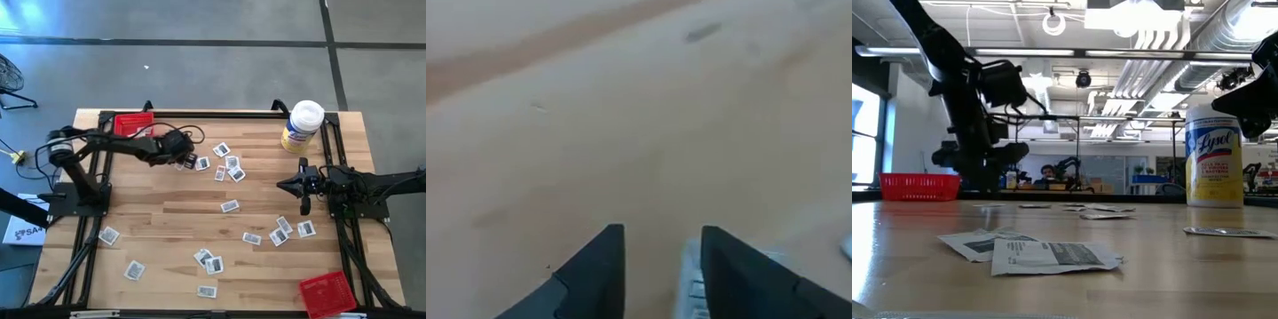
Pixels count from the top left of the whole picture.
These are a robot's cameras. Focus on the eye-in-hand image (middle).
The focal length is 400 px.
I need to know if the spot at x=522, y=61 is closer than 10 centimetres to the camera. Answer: No
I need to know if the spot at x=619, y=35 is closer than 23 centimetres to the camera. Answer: Yes
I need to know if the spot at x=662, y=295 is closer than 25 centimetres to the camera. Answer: Yes
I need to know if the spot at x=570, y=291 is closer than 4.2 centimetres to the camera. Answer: No
